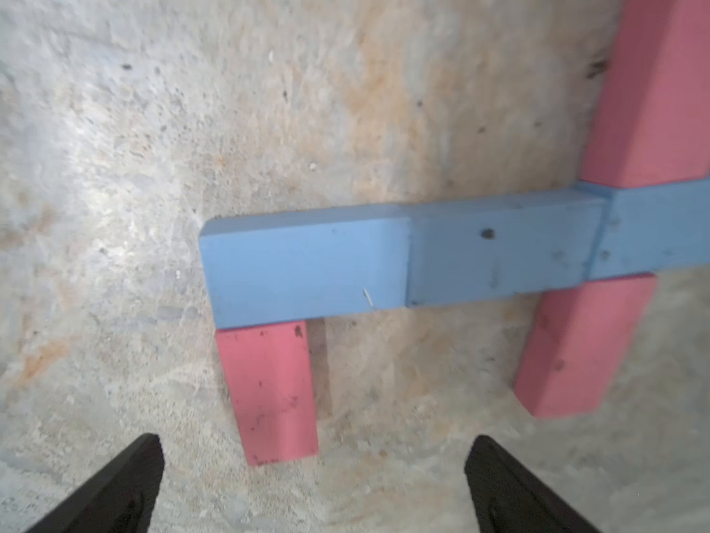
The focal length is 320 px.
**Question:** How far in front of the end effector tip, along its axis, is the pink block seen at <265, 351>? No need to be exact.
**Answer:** around 2 cm

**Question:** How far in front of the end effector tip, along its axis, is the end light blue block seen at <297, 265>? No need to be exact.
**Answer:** around 2 cm

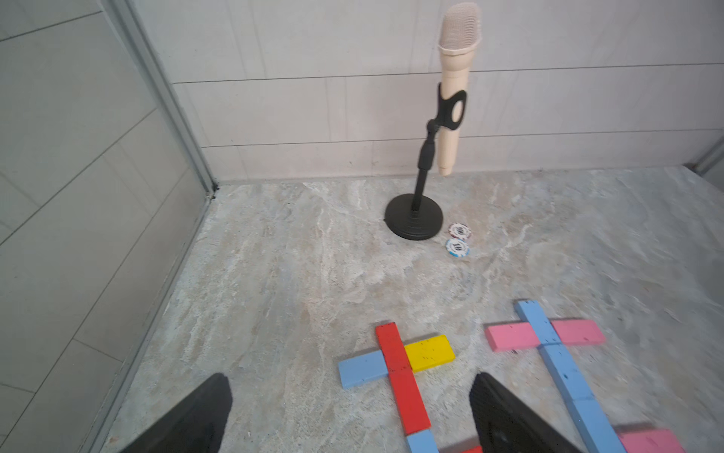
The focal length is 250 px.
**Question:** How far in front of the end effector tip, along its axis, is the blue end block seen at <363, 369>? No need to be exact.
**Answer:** around 15 cm

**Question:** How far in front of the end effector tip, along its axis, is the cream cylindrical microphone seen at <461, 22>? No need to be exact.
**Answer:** around 30 cm

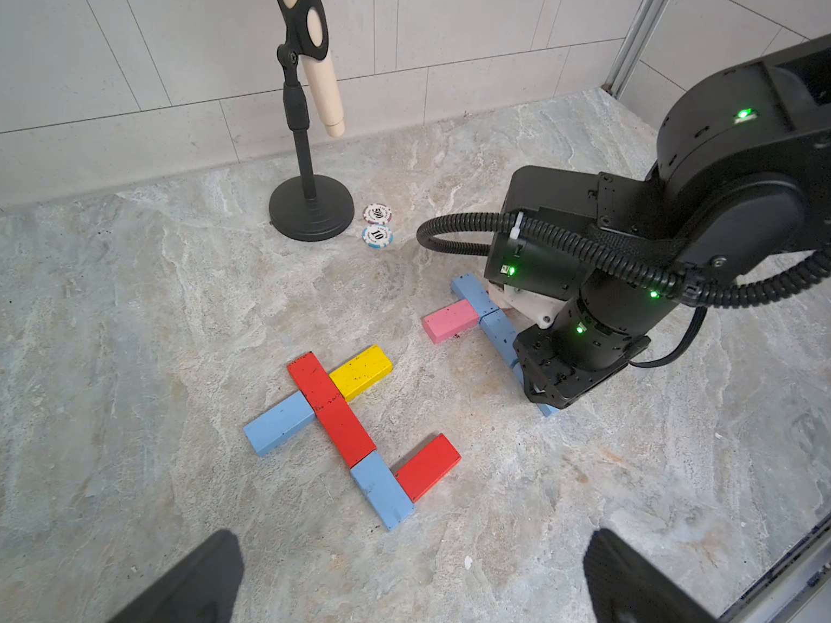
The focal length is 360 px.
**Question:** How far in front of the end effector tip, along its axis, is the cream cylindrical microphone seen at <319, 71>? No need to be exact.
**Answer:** around 41 cm

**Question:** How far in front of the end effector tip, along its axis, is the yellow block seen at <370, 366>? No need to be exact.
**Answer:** around 26 cm

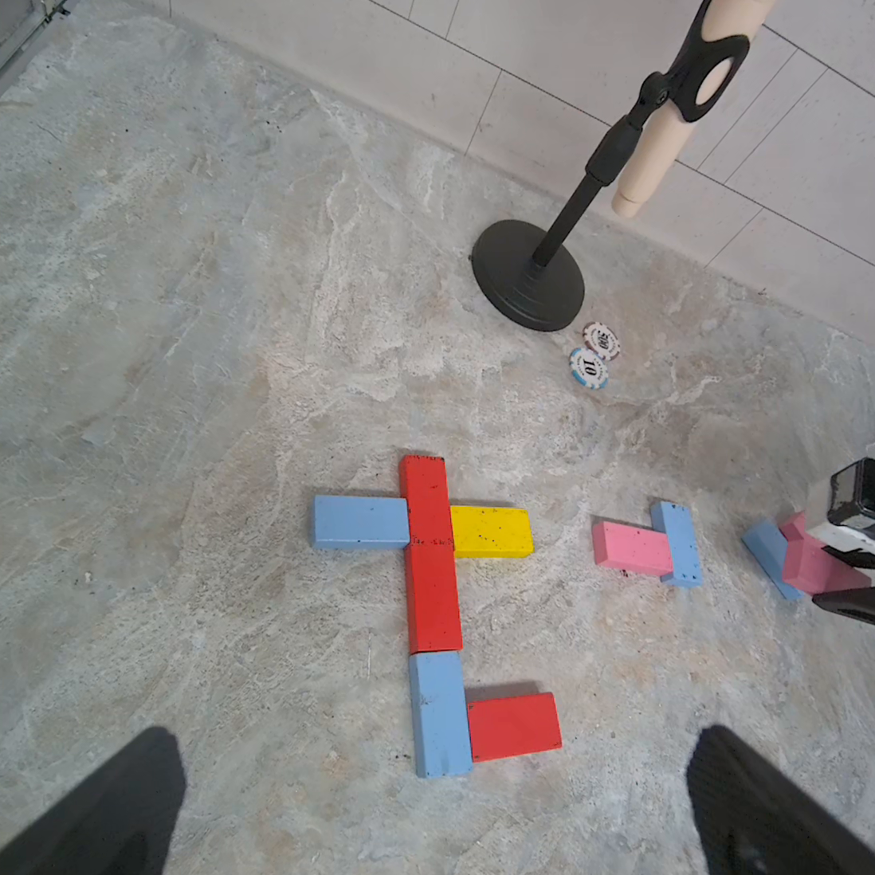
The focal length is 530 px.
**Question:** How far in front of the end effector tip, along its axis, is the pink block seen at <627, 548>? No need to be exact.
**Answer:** around 26 cm

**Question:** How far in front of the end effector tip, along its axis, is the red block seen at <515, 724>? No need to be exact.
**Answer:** around 15 cm

